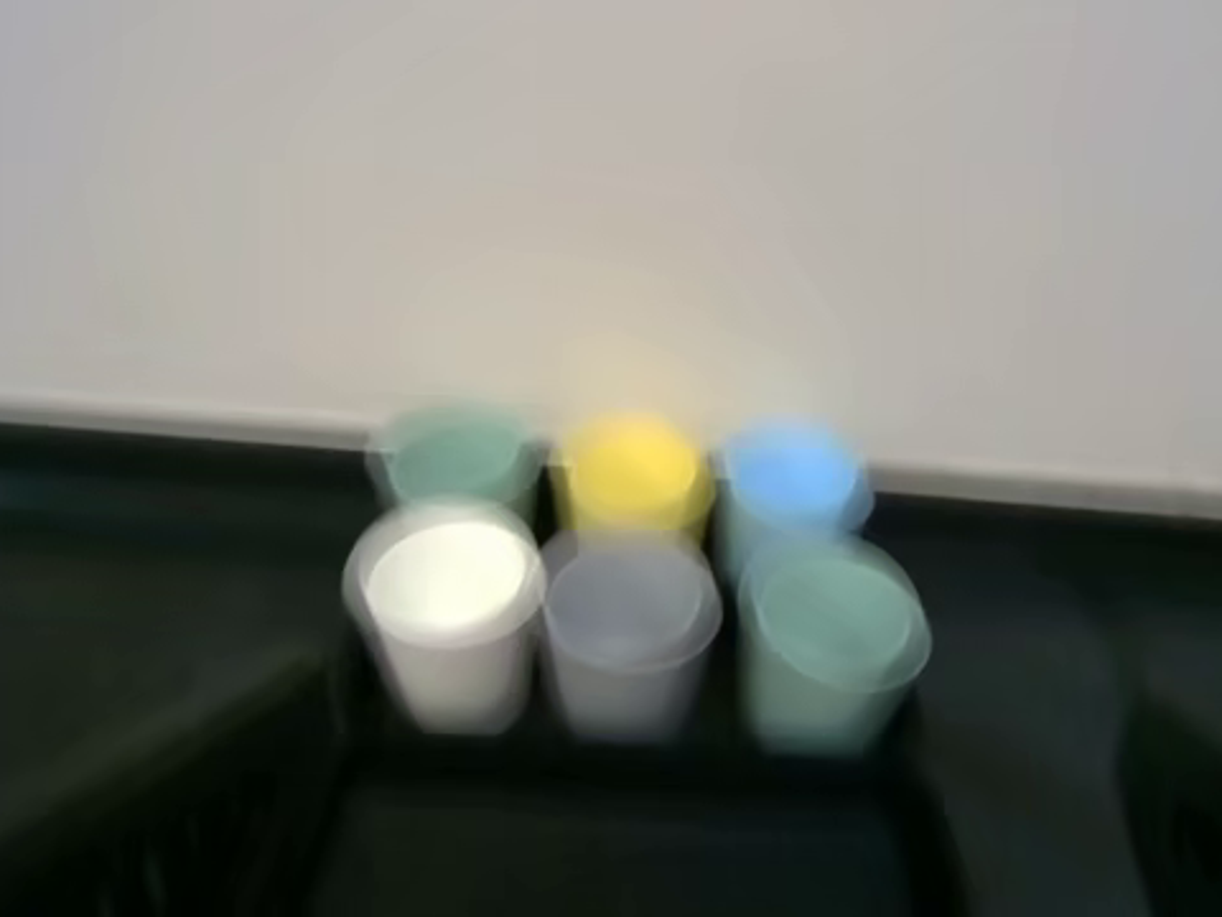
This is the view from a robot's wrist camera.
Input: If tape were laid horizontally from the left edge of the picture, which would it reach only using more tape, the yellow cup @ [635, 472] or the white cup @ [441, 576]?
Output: the yellow cup
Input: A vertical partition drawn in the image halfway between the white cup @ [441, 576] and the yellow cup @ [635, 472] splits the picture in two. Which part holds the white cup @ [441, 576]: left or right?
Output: left
